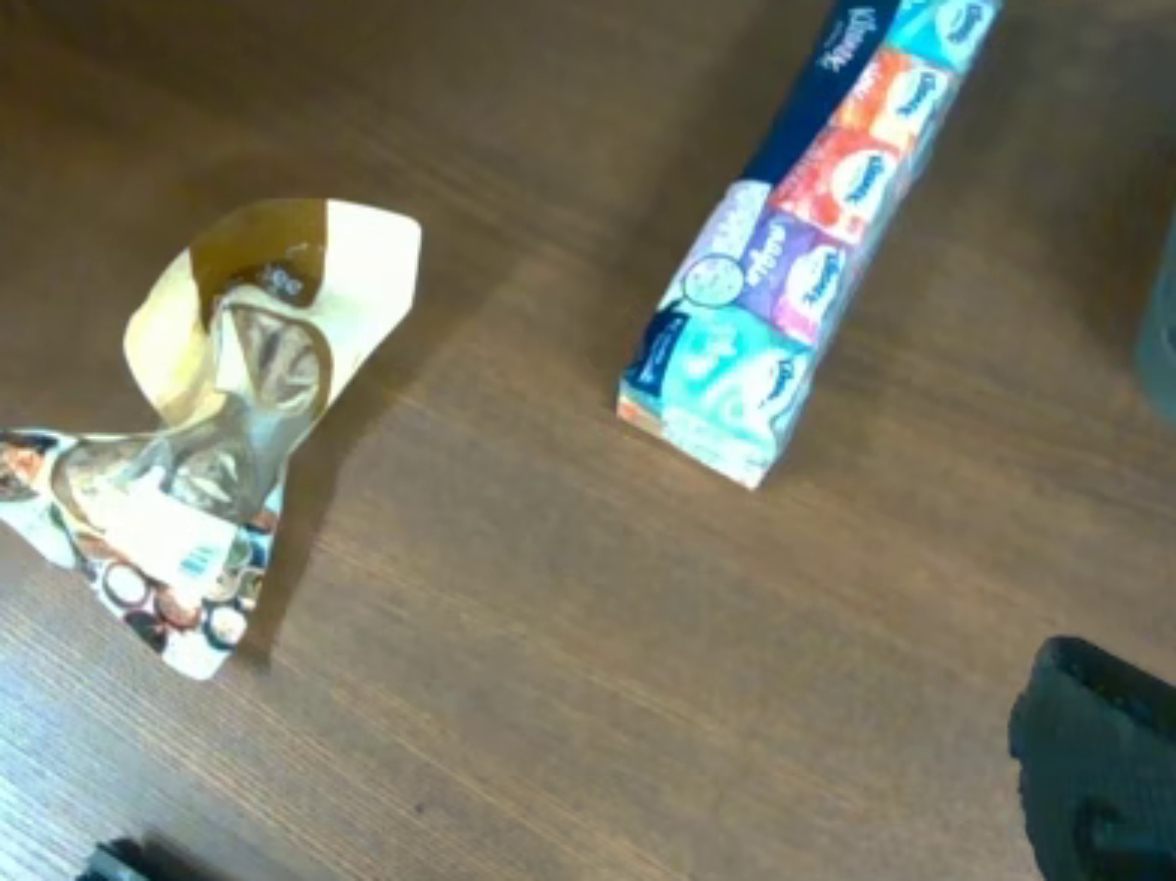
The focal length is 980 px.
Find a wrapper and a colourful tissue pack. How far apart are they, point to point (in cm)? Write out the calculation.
Wrapper: at (142, 509), depth ≈ 40.6 cm
Colourful tissue pack: at (717, 383), depth ≈ 39.8 cm
Gap in the image plane ≈ 24.3 cm
Depth gap = 40.6 − 39.8 = 0.8 cm
Straight-line distance = √(gap in the image plane² + depth gap²) = √(24.3² + 0.8²) = 24.3 cm
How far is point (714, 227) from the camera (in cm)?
43.2
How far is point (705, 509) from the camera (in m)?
0.440
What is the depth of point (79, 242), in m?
0.508
